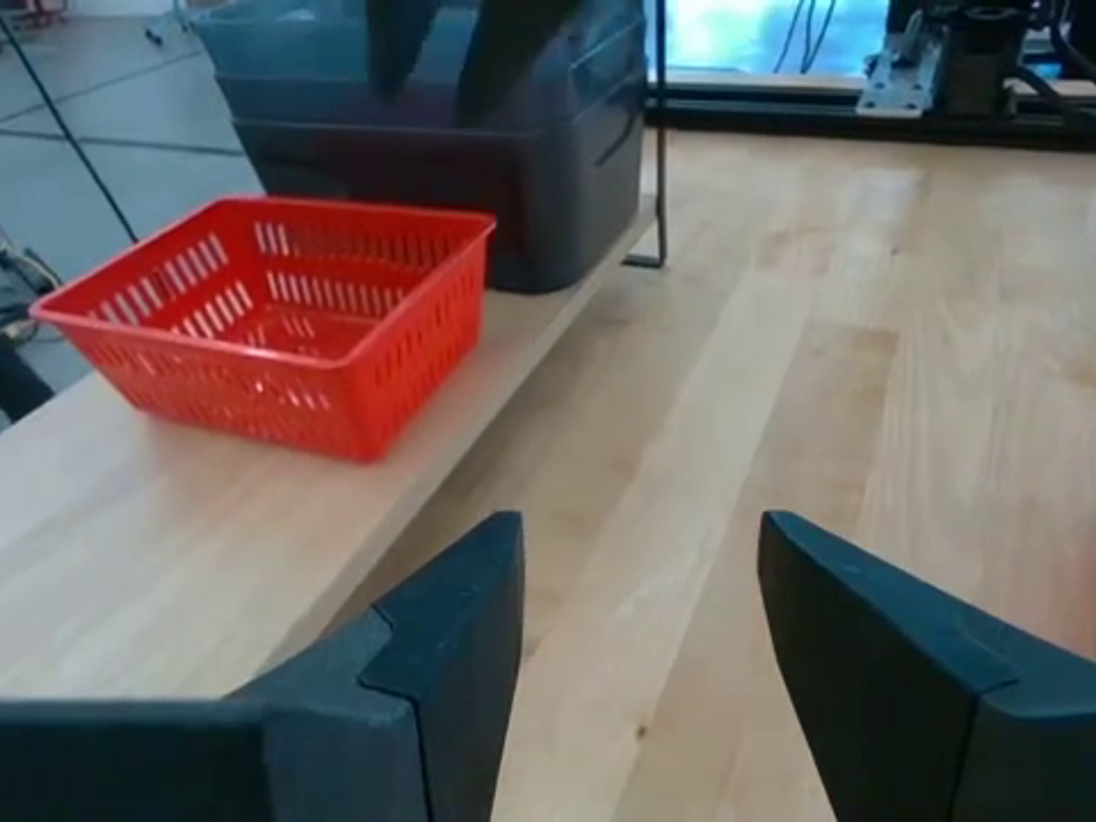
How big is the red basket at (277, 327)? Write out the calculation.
True size ~ 17.4 cm
Opposite edges: (38, 305), (474, 342)
Apparent size = sqrt((474 - 38)**2 + (342 - 305)**2) = 438 px
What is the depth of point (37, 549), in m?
0.27
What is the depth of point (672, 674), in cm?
25.6
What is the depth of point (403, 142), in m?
0.34
